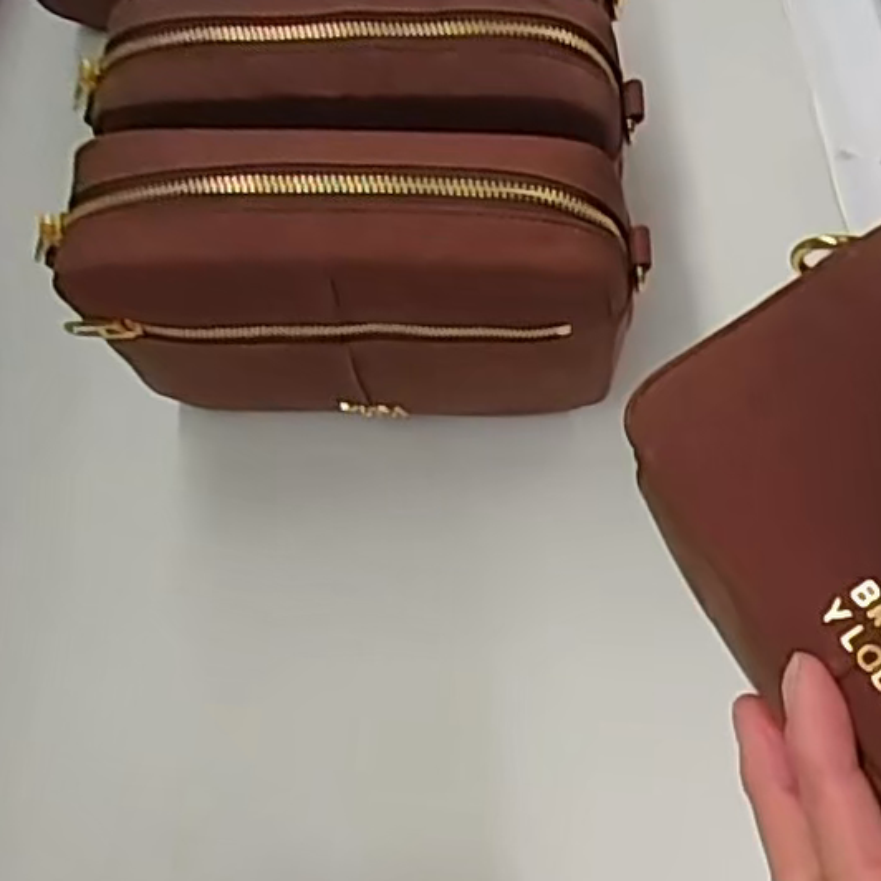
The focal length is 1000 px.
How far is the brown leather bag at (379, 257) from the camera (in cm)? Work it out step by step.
Edge pixels: (39, 253), (648, 268)
Physical size ≈ 22.2 cm
Apparent size = sqrt((648 - 39)^2 + (268 - 253)^2) = 609 px
Distance from the camera = focal length * physical size / apparent size = 1000 * 22.2 / 609 = 36.5 cm
